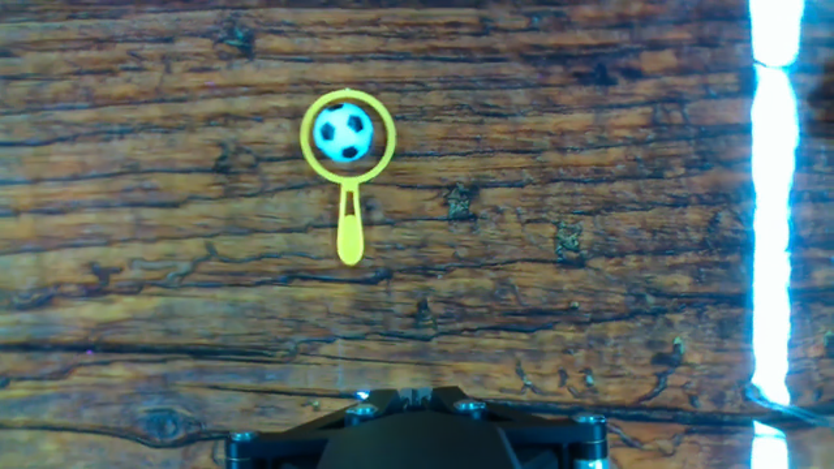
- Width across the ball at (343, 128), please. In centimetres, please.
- I'd estimate 3.4 cm.
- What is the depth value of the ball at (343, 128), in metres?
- It's roughly 0.350 m from the lens.
